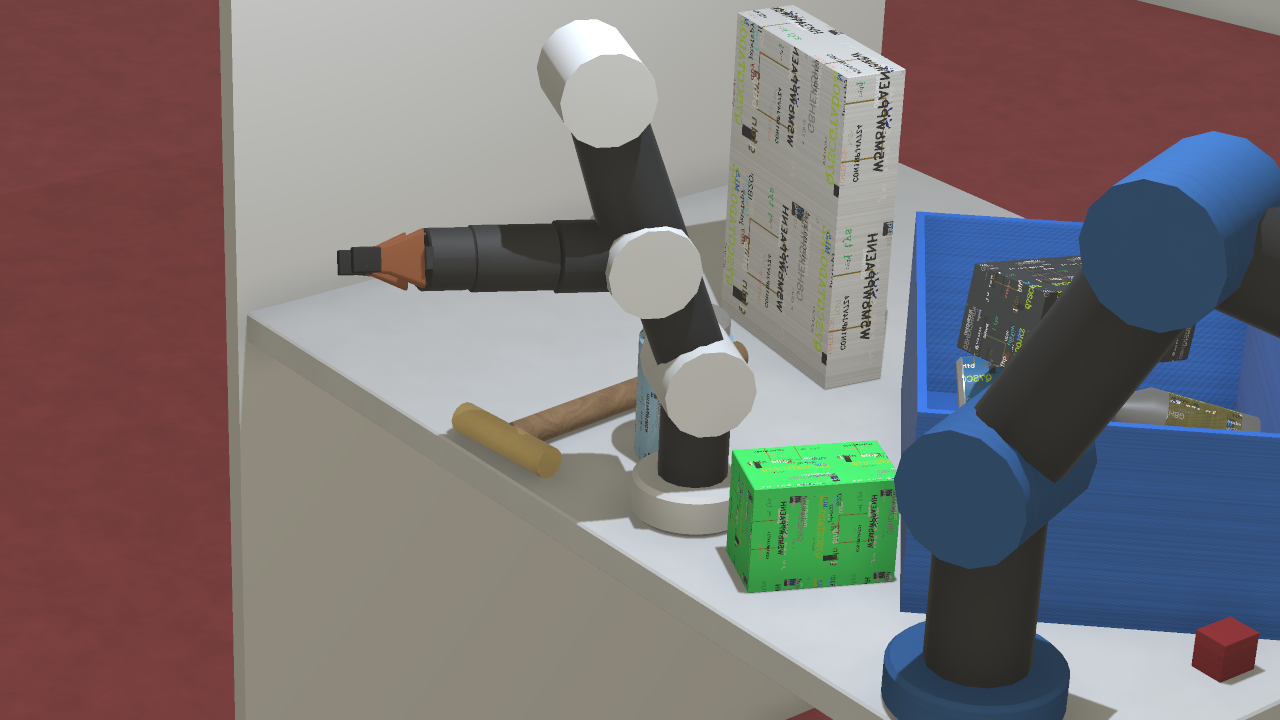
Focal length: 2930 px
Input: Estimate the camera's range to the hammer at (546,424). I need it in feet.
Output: Maybe 8.1 ft.
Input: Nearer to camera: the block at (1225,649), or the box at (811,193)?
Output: Should be the block.
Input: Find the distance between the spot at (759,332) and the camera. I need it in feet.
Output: Maybe 8.8 ft.
